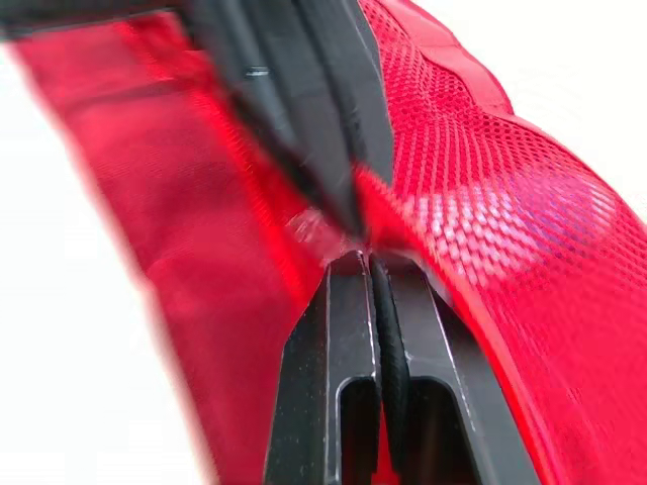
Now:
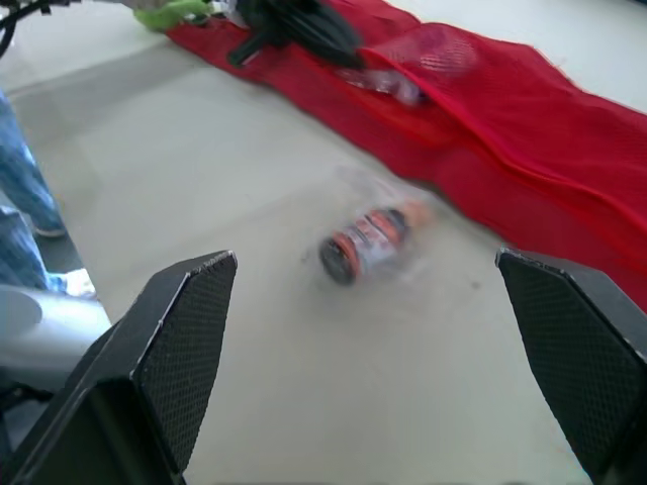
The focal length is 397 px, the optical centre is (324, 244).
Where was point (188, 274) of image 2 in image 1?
on the gripper
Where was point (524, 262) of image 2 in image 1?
on the gripper
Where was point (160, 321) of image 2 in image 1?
on the gripper
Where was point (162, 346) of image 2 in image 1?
on the gripper
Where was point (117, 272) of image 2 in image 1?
out of view
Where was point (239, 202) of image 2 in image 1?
out of view
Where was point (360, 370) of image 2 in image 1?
out of view
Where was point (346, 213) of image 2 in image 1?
out of view
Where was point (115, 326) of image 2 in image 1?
on the gripper
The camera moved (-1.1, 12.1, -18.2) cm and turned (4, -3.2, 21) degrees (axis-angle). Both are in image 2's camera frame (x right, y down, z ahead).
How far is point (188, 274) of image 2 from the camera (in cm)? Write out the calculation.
Same point in image 1: it moves with the camera, so can't triangulate
Estimated depth ≈ 7.6 cm
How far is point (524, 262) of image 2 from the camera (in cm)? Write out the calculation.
Same point in image 1: it moves with the camera, so can't triangulate
Estimated depth ≈ 8.7 cm
